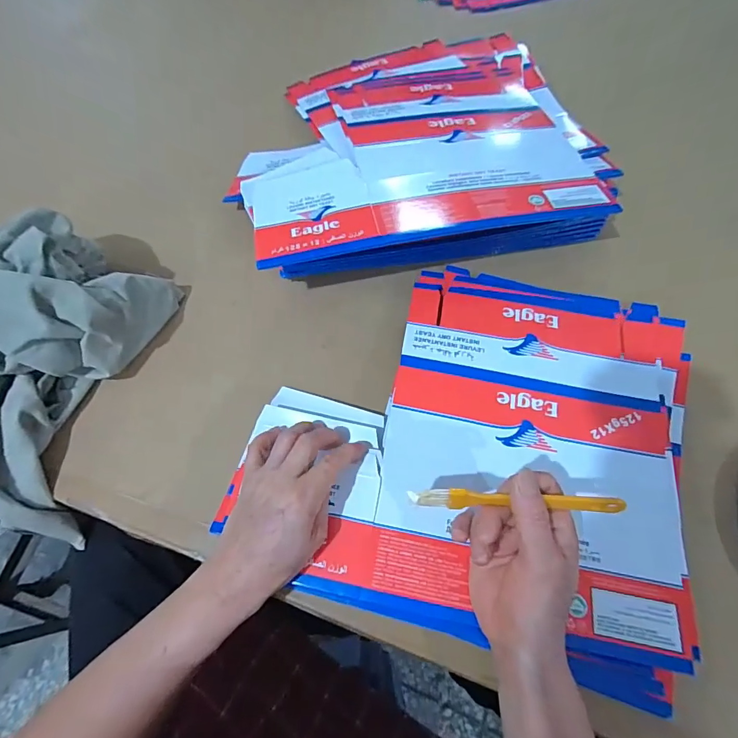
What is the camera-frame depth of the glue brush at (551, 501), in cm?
27.9
